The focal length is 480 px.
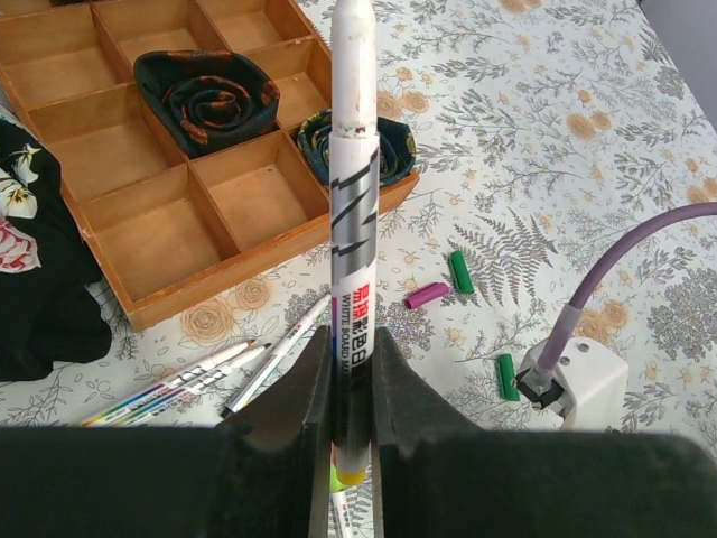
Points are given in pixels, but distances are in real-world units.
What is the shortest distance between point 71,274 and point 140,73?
0.153 metres

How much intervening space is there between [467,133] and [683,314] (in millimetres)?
312

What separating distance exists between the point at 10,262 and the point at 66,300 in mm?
41

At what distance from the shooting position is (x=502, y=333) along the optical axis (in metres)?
0.450

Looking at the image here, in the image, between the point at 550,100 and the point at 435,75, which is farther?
the point at 550,100

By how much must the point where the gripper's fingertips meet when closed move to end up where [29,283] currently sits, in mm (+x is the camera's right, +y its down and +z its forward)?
(-204, -12, 152)

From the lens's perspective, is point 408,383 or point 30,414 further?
point 30,414

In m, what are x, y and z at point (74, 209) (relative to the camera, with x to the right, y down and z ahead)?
(-0.195, -0.041, 0.330)

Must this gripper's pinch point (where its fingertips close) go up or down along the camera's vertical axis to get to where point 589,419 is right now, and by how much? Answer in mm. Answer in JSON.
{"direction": "down", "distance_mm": 66}

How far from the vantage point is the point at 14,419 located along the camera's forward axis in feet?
1.035

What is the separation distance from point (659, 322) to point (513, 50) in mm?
371

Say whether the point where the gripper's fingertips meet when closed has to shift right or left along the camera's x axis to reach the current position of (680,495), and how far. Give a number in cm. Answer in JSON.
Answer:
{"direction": "right", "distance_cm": 2.3}

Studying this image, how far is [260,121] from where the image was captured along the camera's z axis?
0.384m

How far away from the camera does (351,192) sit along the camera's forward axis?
0.095 metres

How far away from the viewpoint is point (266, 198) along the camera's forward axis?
425mm

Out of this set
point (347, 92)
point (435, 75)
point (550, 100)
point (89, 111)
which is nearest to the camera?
point (347, 92)

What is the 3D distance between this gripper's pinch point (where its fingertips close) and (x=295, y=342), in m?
0.249

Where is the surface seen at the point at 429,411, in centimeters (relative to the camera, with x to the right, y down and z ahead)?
(1.2, 2.4, 8.2)

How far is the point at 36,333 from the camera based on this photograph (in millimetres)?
302

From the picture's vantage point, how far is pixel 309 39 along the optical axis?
1.499 feet

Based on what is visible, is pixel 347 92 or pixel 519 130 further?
pixel 519 130

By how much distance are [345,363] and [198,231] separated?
1.041 feet

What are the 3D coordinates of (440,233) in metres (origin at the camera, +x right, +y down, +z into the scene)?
(0.080, -0.034, 0.471)

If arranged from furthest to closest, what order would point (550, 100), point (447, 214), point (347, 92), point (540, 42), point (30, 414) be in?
point (540, 42), point (550, 100), point (447, 214), point (30, 414), point (347, 92)

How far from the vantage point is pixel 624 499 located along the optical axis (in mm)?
31

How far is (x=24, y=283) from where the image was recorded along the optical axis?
11.82 inches

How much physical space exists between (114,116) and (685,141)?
27.25 inches
